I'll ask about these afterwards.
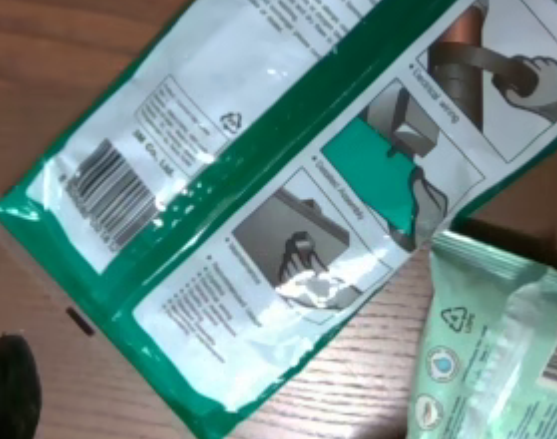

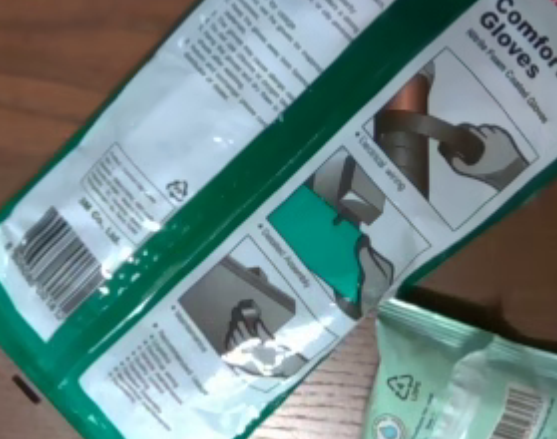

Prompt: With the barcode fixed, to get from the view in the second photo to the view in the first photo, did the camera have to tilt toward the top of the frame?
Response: no

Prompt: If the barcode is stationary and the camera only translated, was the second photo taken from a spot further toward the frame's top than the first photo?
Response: yes

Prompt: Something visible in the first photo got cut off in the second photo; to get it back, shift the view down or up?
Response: down

